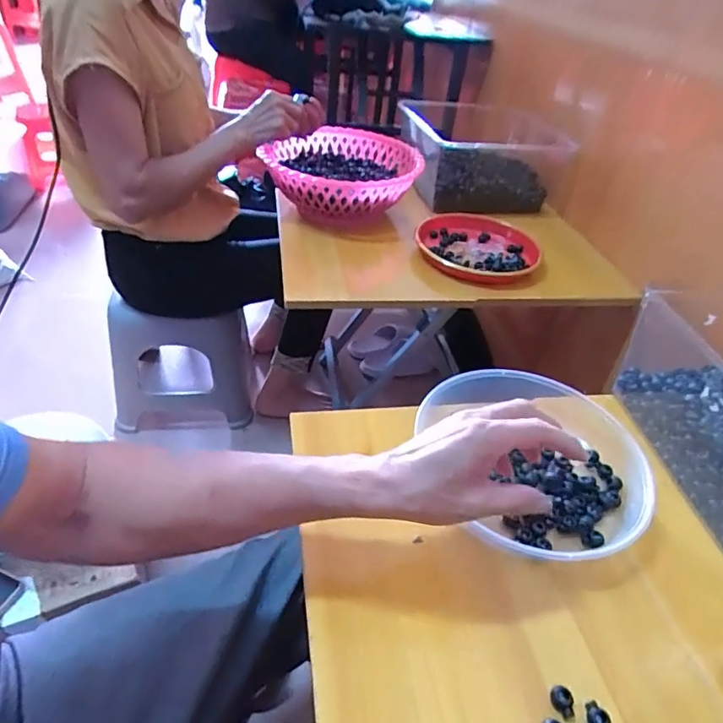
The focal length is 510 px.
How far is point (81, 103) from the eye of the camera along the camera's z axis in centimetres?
70.0

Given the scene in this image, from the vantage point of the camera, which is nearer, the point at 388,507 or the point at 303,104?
the point at 388,507

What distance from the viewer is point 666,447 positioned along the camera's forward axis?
55.8 centimetres

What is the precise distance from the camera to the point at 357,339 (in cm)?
150.4

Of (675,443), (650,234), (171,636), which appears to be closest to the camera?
(171,636)

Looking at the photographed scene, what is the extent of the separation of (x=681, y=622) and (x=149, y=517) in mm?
439

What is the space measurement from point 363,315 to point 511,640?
0.935 metres

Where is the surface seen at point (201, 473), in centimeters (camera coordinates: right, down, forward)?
(-11.3, 7.9, 35.8)

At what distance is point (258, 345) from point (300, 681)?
0.874 metres

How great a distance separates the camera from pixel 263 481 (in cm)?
35.5

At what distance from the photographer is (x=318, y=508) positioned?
1.188 feet

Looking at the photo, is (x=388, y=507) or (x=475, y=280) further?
(x=475, y=280)

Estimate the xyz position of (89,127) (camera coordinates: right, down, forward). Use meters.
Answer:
(-0.384, -0.330, 0.718)

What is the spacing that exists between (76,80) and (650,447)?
865mm

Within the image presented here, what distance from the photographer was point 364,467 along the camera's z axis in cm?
36.2

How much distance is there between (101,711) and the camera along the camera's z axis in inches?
16.71

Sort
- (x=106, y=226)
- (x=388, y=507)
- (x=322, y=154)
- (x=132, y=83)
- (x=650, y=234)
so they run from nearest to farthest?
1. (x=388, y=507)
2. (x=132, y=83)
3. (x=106, y=226)
4. (x=322, y=154)
5. (x=650, y=234)

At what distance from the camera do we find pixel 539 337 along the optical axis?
4.762ft

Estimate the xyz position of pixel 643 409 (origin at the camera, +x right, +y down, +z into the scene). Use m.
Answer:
(0.331, 0.056, 0.597)

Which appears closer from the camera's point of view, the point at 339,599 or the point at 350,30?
the point at 339,599

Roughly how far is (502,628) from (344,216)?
725 millimetres

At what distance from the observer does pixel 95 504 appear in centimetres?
35.3

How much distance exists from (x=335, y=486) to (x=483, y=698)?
0.192 meters
